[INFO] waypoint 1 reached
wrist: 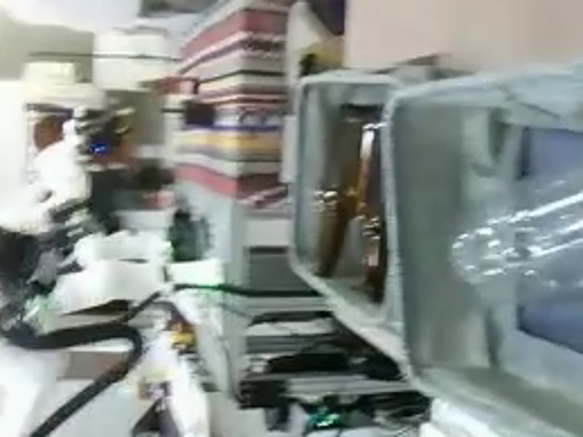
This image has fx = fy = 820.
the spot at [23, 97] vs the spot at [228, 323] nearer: The spot at [228, 323].
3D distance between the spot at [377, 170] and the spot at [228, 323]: 1.48 metres.
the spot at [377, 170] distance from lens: 0.83 metres.
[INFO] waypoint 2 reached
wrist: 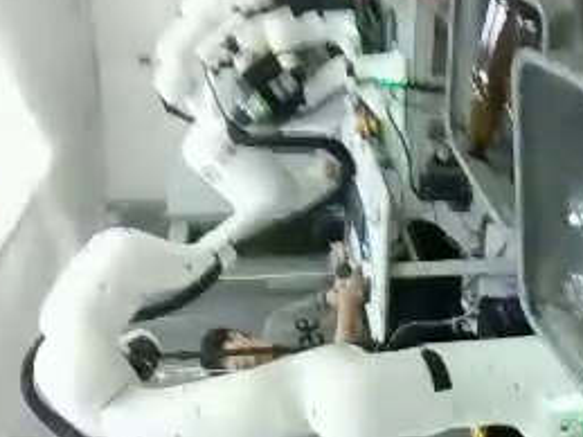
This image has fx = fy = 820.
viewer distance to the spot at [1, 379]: 3.67 metres.
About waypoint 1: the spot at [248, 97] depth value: 2.13 metres.
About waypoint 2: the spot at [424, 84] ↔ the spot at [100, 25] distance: 3.77 metres.
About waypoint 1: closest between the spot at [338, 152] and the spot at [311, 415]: The spot at [338, 152].
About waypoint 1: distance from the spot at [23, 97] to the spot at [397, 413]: 3.71 metres.
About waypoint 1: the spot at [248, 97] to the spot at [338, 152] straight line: 1.26 metres.
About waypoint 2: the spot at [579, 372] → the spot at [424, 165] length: 1.90 metres.
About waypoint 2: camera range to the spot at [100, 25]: 5.42 metres.
